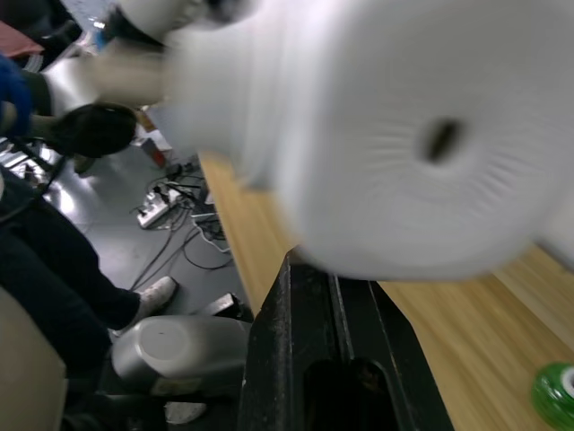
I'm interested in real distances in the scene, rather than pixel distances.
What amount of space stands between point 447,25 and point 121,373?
1.526ft

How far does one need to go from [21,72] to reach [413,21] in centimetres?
32.4

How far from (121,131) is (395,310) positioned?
12.82 inches

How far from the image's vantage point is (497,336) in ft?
1.038

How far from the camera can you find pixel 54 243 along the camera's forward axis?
91.3 centimetres

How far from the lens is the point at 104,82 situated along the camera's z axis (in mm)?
283

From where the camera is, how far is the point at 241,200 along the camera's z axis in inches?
21.13

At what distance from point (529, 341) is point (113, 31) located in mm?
433

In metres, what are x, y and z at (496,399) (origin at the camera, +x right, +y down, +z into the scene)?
(0.174, 0.156, 0.287)

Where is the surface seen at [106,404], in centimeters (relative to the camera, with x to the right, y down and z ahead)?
(-19.4, 20.6, 36.9)

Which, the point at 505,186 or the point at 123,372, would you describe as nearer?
the point at 505,186

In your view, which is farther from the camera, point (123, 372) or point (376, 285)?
point (123, 372)

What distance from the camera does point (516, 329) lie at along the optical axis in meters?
0.315

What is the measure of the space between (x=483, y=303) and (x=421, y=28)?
33.5 cm

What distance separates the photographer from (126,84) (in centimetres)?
28.3

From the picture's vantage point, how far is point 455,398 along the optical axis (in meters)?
0.295

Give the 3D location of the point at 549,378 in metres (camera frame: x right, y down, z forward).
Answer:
(0.196, 0.125, 0.259)

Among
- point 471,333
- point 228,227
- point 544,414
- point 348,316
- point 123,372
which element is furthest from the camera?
point 228,227

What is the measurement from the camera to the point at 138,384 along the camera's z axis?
0.406 meters

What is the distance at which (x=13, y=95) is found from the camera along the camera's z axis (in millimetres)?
271

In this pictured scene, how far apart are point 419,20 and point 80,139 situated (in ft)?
1.039

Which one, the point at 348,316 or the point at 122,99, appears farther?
the point at 122,99

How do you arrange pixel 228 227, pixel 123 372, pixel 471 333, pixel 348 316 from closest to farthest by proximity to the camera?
pixel 348 316 < pixel 471 333 < pixel 123 372 < pixel 228 227
